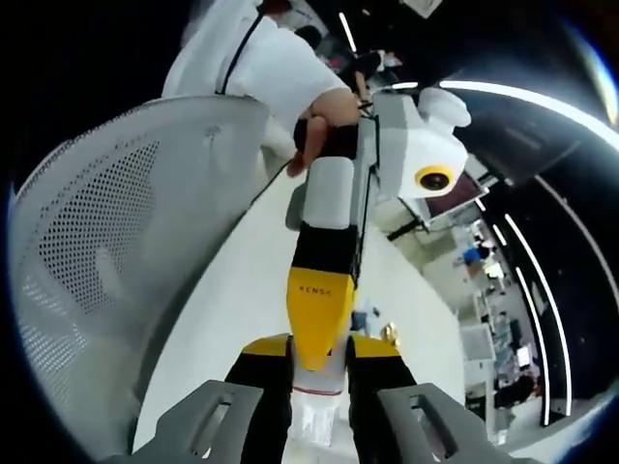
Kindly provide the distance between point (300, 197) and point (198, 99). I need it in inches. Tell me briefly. Close to 5.3 inches.
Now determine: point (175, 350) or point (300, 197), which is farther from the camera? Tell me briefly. Point (175, 350) is the farther one.
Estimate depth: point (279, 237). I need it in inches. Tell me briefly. Around 13.5 inches.
